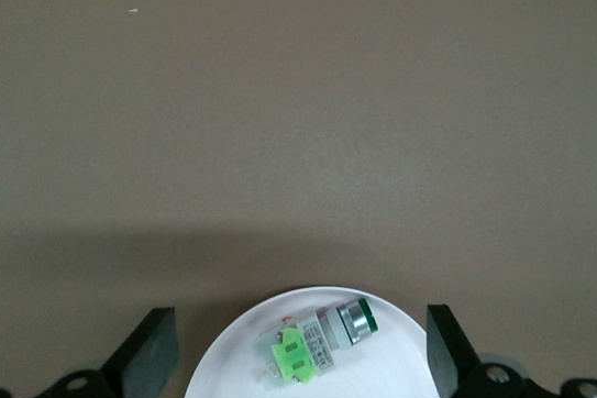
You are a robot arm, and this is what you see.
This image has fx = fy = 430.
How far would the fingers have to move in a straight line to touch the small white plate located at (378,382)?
Around 0.172 metres, I'd say.
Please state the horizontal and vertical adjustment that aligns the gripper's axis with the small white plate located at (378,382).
Go 0.047 metres to the right and 0.112 metres down.
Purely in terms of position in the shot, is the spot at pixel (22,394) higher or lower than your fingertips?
In the shot, the spot at pixel (22,394) appears lower than the fingertips.
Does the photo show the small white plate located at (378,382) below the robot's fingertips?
Yes.
